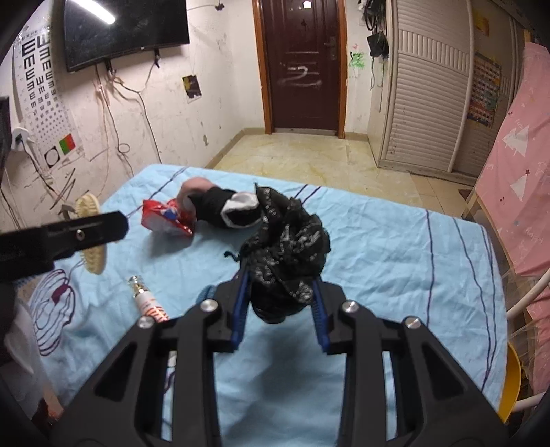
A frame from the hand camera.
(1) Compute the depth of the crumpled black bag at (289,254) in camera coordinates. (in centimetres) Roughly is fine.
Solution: 10 cm
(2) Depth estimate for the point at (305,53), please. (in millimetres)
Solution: 1676 mm
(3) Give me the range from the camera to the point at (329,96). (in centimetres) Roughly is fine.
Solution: 194 cm
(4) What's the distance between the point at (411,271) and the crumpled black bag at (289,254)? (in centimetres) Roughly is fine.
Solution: 14 cm
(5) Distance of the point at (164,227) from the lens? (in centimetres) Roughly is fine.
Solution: 20 cm
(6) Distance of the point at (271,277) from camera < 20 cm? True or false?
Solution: true
